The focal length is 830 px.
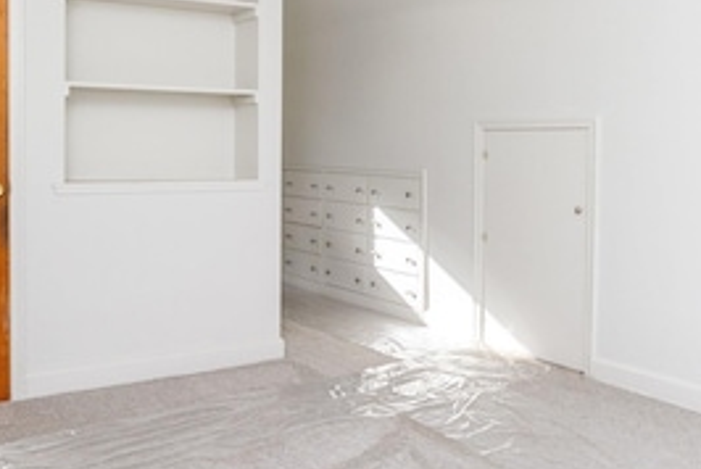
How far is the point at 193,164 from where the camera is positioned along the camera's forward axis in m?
4.54

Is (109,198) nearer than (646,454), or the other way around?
(646,454)

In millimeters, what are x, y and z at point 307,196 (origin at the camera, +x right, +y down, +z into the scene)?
(-346, -314, 6501)

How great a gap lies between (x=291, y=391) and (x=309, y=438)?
626 millimetres

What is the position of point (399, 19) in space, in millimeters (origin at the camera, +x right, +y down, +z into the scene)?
(315, -1410, 5329)

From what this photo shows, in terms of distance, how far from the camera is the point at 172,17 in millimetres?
4351

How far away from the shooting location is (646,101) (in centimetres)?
390

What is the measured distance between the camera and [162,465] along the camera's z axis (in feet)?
10.1

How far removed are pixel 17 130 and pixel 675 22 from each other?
299 centimetres

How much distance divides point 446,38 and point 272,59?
1.19m

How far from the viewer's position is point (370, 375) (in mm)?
4256

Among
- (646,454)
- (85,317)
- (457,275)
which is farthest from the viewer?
(457,275)

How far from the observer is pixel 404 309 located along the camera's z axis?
558cm

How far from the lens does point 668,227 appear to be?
389 cm

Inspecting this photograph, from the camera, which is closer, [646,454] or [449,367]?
[646,454]

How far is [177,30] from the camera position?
4383 millimetres

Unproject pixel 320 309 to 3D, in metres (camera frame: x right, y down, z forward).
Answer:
(-0.22, 0.50, 5.85)

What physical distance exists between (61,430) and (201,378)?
89 centimetres

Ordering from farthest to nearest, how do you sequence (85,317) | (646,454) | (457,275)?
(457,275) → (85,317) → (646,454)

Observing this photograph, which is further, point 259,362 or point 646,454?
point 259,362

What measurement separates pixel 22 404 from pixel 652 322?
9.43 feet

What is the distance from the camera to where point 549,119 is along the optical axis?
4.37 meters

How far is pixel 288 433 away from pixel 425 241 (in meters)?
2.18
